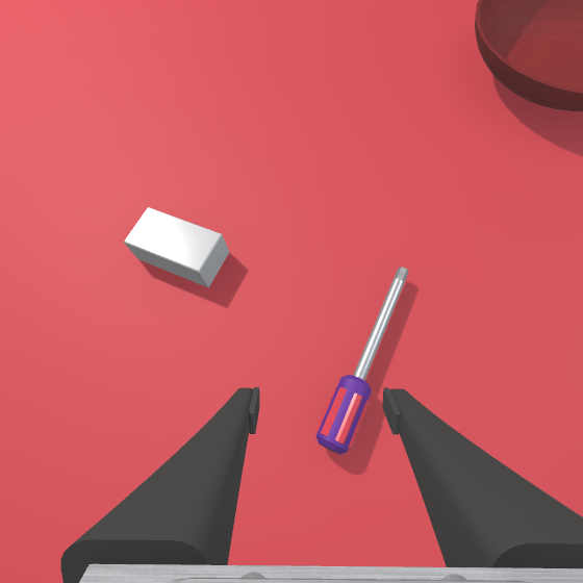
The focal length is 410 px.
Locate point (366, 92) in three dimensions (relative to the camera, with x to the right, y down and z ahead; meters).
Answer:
(0.068, -0.178, 0.364)

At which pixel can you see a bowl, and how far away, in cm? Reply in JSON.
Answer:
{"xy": [534, 49], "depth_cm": 36.5}

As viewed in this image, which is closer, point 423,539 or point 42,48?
point 423,539

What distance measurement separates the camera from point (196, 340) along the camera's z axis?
27.8 centimetres

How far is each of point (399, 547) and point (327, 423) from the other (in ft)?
0.25

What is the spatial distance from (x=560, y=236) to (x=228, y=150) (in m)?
0.27

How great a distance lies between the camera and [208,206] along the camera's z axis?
1.063 feet

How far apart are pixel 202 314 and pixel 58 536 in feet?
0.50

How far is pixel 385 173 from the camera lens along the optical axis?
0.33m

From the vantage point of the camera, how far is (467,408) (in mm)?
248

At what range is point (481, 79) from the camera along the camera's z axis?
36.0 cm

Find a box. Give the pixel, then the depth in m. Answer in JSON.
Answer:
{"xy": [178, 247], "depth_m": 0.279}

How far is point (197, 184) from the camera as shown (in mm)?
334

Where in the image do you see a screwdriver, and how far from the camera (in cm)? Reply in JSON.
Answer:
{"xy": [354, 387], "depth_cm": 23.7}

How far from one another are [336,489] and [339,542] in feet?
0.09

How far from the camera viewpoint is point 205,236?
0.922 ft

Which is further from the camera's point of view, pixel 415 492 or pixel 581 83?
pixel 581 83

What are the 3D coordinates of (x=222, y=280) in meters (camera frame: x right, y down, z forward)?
(-0.050, -0.008, 0.296)

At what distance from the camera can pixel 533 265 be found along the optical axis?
0.929 feet

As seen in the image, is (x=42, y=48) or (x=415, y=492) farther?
(x=42, y=48)
